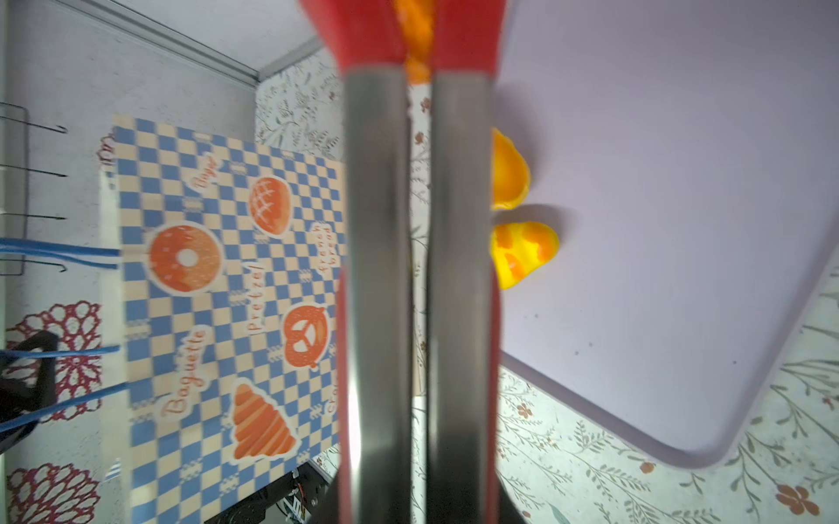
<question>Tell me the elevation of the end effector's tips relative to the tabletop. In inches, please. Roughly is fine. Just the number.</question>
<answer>9</answer>
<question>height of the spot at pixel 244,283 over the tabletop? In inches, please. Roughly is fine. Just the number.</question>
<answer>8</answer>
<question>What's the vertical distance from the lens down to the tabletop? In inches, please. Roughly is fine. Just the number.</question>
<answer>12</answer>
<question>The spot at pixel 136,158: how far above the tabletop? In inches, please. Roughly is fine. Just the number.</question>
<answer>11</answer>
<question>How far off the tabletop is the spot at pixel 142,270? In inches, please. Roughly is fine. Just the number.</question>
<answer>11</answer>
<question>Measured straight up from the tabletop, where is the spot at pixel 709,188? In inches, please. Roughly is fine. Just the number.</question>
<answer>0</answer>
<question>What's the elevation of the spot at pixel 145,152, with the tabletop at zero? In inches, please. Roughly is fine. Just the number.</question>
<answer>10</answer>
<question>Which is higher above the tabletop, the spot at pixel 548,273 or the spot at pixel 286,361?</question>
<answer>spot at pixel 286,361</answer>
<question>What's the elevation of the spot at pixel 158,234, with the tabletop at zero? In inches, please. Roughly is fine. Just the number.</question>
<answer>10</answer>
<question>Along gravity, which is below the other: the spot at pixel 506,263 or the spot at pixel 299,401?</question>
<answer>spot at pixel 506,263</answer>
